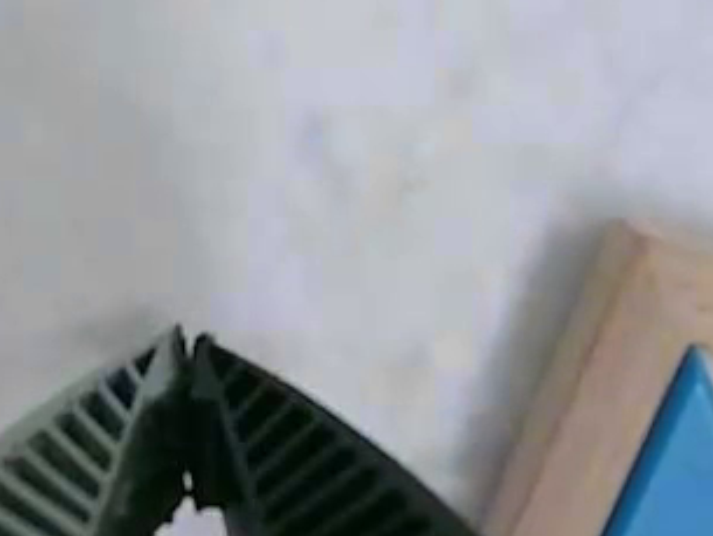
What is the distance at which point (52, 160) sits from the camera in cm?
11.4

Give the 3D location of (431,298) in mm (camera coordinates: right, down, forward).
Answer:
(9, 3, 124)

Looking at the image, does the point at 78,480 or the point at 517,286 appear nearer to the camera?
the point at 78,480

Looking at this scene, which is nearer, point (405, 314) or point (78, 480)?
point (78, 480)

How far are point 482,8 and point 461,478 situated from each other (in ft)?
0.183

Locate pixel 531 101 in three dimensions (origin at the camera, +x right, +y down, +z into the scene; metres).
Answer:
(0.019, -0.018, 0.117)

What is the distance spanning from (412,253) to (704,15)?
1.59 inches

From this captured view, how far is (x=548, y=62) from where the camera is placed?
0.380 feet

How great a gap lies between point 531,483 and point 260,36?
0.061 m

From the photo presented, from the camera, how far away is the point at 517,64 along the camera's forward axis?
116mm

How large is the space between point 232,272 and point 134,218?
0.013 metres

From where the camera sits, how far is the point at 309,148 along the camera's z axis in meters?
0.116

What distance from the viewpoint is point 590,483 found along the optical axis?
0.129 meters

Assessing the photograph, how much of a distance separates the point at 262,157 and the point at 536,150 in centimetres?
3.0

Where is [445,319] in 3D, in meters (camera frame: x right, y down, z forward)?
(0.010, 0.006, 0.124)

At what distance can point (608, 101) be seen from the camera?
0.387 feet

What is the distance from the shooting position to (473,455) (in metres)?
0.130

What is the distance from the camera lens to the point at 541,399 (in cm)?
12.8

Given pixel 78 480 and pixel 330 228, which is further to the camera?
pixel 330 228

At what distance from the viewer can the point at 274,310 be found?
12.2 centimetres

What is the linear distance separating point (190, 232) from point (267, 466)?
0.099 ft
